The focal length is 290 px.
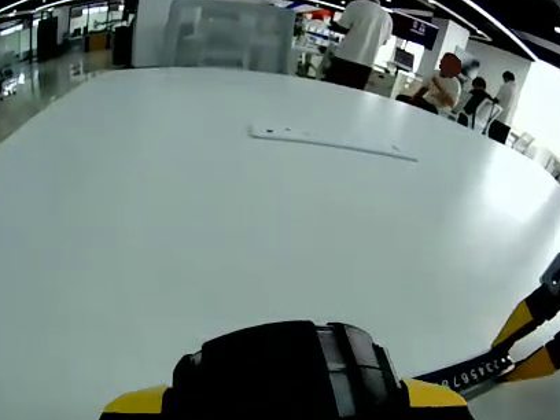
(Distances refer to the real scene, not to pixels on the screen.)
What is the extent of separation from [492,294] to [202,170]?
1.074ft

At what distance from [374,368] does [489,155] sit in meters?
0.94

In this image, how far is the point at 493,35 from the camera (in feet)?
13.40

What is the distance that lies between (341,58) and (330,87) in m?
2.06

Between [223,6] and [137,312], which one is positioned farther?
[223,6]

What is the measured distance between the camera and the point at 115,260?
186 millimetres

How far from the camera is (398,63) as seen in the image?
11.038ft

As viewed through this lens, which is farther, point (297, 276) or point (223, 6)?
point (223, 6)

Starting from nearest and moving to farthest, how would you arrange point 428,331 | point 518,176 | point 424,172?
point 428,331, point 424,172, point 518,176

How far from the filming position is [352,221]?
10.82 inches

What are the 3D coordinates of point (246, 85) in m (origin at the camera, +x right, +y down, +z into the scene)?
(-0.084, -0.303, 0.662)

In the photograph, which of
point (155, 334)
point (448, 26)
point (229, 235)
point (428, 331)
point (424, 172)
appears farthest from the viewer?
point (448, 26)

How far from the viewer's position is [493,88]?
4.37m

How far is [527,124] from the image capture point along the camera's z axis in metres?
3.79

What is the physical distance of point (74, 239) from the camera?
0.19 meters

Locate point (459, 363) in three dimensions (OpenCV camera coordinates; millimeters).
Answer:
(124, 102, 153)

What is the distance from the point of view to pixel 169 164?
304 mm

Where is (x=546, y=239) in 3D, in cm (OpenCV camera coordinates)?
(49.8, 3.5, 37.4)

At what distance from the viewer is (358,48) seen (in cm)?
243.0

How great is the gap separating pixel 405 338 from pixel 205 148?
0.976 feet

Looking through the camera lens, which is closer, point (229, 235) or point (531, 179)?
point (229, 235)

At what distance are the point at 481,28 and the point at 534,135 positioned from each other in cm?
259.6

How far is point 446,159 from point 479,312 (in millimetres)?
422
